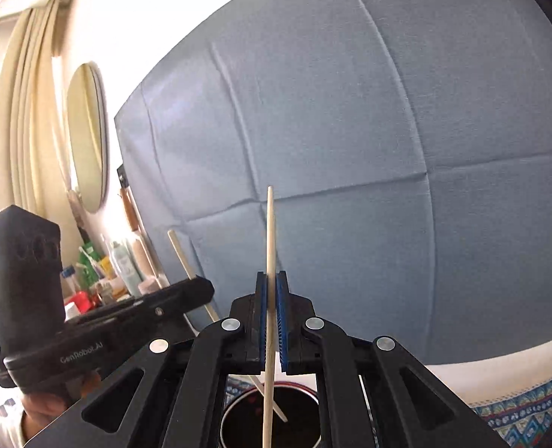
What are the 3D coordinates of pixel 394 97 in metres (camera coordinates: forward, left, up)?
(0.183, -0.120, 0.126)

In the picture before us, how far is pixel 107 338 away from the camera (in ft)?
0.261

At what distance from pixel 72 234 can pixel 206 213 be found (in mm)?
915

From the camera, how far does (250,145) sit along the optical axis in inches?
11.23

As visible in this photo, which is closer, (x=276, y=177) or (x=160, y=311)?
(x=160, y=311)

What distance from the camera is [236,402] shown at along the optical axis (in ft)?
0.587

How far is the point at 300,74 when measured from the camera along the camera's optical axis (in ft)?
0.721

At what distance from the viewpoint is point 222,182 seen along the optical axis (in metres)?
0.329

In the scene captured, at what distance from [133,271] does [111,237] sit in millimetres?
171

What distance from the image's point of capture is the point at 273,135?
0.264 metres

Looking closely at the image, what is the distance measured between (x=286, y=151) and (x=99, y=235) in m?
0.911

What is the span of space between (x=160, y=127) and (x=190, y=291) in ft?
1.161

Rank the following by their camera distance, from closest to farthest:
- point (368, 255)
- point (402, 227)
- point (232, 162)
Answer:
point (402, 227) < point (368, 255) < point (232, 162)

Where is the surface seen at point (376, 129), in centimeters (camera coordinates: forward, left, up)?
(20.5, -10.3, 9.5)

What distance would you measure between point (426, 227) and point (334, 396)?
0.733 feet

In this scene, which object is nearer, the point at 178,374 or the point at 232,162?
the point at 178,374

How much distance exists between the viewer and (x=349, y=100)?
20.8cm

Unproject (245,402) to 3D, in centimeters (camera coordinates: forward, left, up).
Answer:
(18.3, 2.9, -18.4)

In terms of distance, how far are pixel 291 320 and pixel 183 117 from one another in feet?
1.168

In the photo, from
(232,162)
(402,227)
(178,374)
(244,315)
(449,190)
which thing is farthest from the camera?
(232,162)

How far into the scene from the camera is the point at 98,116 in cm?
44.9

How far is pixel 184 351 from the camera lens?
2.66 inches

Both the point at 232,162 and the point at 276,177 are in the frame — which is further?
the point at 232,162
